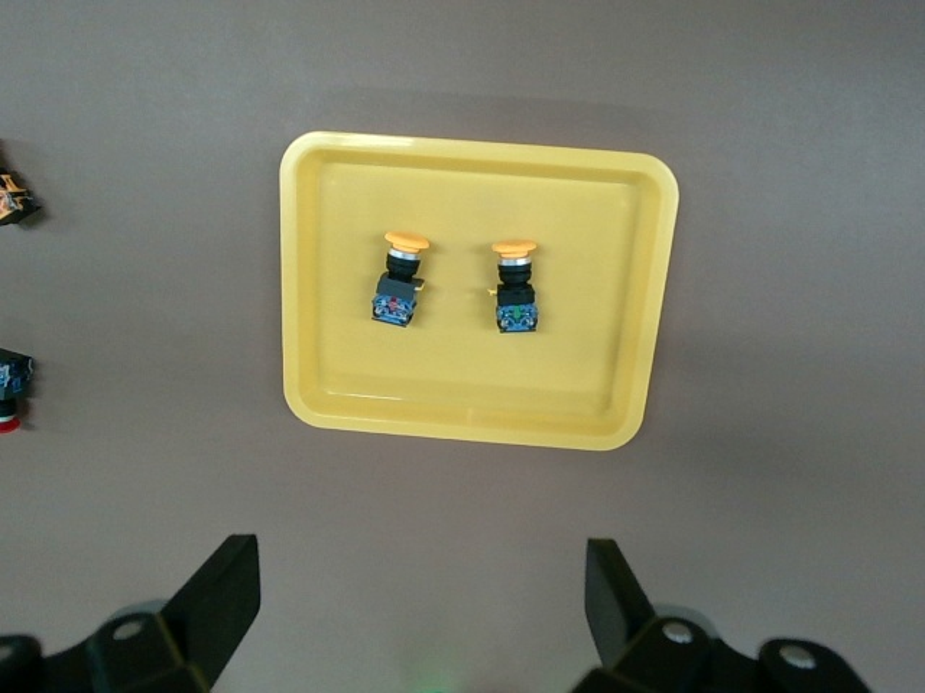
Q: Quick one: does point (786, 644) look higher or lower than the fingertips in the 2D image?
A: lower
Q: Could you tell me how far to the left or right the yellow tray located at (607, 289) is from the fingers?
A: 0.144 m to the right
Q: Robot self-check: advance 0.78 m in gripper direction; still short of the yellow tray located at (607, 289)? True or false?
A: false
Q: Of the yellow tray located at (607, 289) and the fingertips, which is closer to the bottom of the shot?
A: the fingertips
